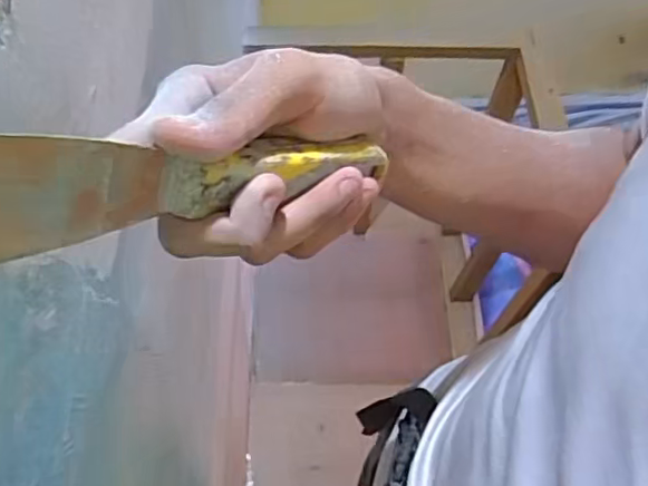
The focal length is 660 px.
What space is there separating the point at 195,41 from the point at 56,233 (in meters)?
1.178

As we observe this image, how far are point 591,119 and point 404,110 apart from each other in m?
2.590

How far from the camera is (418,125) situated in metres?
0.322

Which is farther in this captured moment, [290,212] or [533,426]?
[533,426]

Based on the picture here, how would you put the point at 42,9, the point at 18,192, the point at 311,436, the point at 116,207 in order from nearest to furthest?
the point at 18,192, the point at 116,207, the point at 42,9, the point at 311,436

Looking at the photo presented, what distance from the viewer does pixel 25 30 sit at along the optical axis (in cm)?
27.2

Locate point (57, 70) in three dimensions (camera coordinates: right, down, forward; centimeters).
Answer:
(-12.9, -8.3, 31.1)

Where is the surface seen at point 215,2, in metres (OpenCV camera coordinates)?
(-0.207, -0.460, 1.245)

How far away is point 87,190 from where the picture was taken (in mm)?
211

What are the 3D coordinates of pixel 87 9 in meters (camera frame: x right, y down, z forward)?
(-0.131, -0.130, 0.357)

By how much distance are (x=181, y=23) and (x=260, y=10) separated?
6.63 inches

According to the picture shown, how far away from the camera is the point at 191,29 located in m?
1.280

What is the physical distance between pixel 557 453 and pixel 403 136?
0.506 ft

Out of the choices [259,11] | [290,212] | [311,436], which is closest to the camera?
[290,212]

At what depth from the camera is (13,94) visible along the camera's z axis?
26.3cm

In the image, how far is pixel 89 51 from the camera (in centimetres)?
36.4

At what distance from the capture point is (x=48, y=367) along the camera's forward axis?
1.014ft

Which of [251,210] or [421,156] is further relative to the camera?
[421,156]

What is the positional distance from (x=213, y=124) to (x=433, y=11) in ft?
4.393

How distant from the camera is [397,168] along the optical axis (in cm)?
32.5

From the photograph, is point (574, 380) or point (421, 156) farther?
point (421, 156)

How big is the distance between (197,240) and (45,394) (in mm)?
133

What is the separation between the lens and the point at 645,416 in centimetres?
23.1
